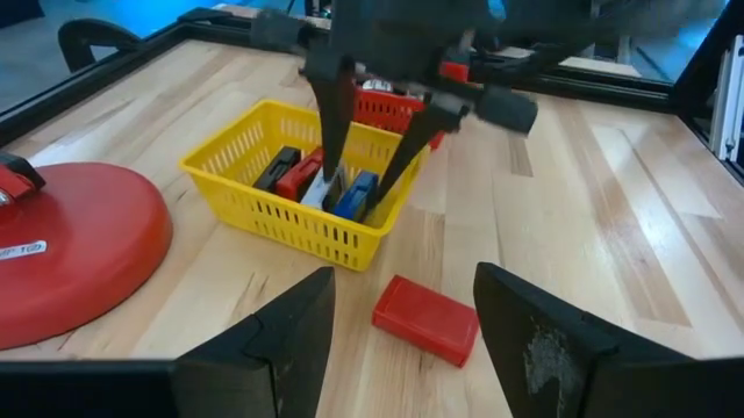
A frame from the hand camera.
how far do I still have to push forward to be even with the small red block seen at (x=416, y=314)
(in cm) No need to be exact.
10 cm
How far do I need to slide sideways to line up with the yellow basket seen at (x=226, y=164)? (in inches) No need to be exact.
5 in left
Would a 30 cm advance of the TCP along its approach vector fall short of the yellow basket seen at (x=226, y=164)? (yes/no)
no
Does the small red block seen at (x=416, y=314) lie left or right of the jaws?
right
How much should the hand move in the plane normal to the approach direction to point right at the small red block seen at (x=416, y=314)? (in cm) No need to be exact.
2 cm right / 8 cm down
